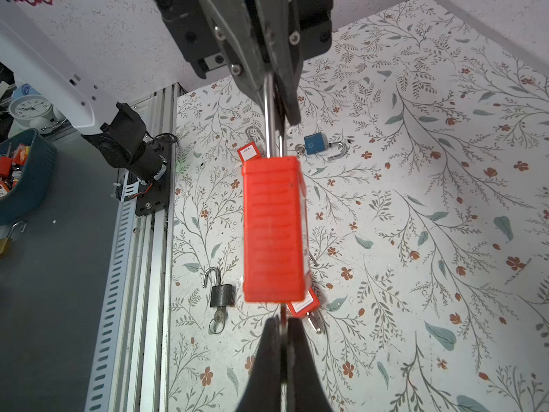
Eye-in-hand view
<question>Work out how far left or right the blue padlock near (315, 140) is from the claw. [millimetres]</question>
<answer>right 63 millimetres</answer>
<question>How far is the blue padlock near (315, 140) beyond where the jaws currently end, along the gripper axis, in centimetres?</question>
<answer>about 37.0 centimetres</answer>
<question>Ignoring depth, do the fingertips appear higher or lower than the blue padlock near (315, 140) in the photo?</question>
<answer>lower</answer>
